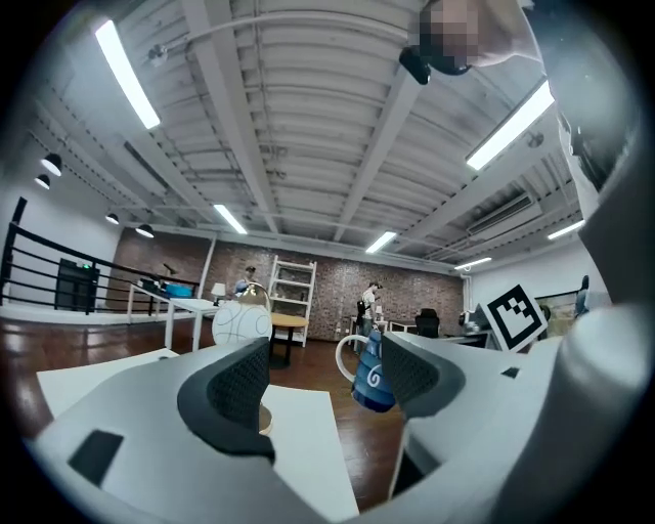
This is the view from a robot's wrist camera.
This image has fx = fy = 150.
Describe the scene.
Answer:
A gripper holds a blue mug with a white swirl above a white table in a large room with a brick wall and a dark, shiny floor. Behind it are a white ladder-like shelf, a small round table, desks and a couple of people. Long lights hang from a white beamed ceiling, and a black railing runs along the left side.
How far away from the viewer does the spot at pixel (427,198) sit?
Answer:
Close to 7.8 feet.
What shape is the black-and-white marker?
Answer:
The black-and-white marker is square.
So how far away from us is the lamp seen at (241,323) in this picture?
Answer:
The lamp seen at (241,323) sits about 0.9 feet away.
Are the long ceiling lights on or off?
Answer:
The long ceiling lights are on.
